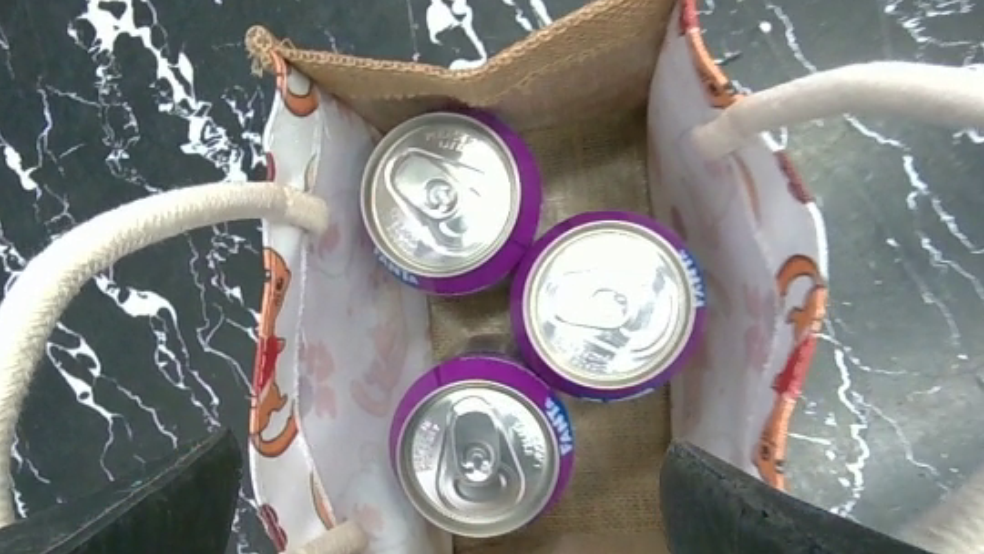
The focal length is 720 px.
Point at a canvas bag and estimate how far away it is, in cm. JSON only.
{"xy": [631, 119], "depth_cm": 31.8}
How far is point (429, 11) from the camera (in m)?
0.35
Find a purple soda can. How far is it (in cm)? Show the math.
Pixel: (452, 194)
Opposite edges: (451, 112), (451, 294)
Span in the image = 294 - 112 = 182 px
Physical span: about 6.0 cm
Depth = focal length * physical span / span in the image = 720 * 6.0 / 182 = 23.7 cm
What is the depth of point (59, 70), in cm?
38.9
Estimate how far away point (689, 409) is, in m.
0.30
